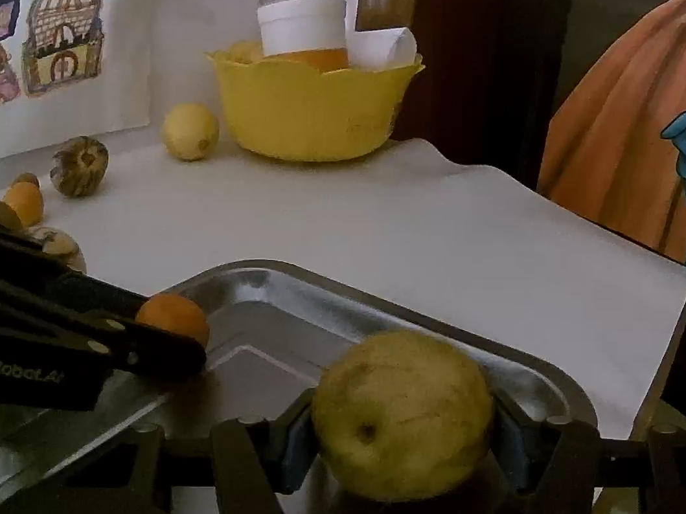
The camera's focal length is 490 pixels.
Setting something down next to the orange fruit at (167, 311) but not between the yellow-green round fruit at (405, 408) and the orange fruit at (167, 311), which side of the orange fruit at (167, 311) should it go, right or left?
left
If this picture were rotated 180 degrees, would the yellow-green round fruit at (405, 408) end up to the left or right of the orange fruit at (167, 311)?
left
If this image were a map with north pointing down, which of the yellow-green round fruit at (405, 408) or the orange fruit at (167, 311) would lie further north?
the yellow-green round fruit
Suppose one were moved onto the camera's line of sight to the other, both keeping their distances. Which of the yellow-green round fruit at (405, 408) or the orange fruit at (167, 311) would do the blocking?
the yellow-green round fruit
